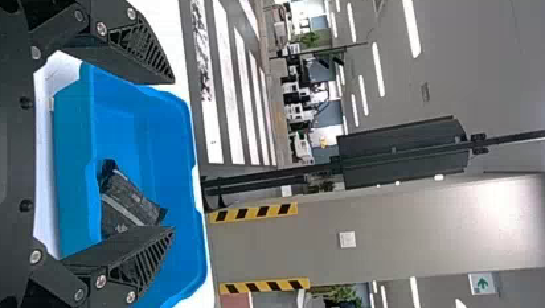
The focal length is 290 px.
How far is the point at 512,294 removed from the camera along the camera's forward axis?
8.840ft

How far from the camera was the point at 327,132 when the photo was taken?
25.318ft

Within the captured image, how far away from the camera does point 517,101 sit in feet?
7.739

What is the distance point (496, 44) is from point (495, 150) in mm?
979

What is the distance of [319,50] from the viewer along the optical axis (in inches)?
278.77

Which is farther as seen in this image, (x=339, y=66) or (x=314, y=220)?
(x=339, y=66)

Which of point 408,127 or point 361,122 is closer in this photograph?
point 408,127

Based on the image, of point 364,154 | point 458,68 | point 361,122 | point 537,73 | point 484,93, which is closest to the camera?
point 364,154

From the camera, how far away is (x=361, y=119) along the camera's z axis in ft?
24.550

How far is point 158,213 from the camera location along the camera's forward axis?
17.49 inches

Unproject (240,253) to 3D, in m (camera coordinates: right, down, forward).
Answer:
(-0.281, 0.862, 2.496)

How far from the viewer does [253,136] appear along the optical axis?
476.1cm

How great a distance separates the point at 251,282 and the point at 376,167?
59.62 inches

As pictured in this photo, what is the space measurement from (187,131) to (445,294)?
4.879 meters

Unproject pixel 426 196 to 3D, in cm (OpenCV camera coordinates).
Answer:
(123.1, 33.9, 227.1)

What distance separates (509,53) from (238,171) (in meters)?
2.966

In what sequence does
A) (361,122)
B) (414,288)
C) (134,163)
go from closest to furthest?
(134,163) < (414,288) < (361,122)

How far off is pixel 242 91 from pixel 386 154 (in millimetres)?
3186

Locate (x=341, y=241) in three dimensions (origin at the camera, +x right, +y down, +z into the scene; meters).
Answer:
(0.573, 0.721, 2.361)

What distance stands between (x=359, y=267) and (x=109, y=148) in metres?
2.324

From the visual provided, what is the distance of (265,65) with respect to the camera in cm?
687.2

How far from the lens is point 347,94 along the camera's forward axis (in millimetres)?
7521

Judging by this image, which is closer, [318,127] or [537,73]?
[537,73]
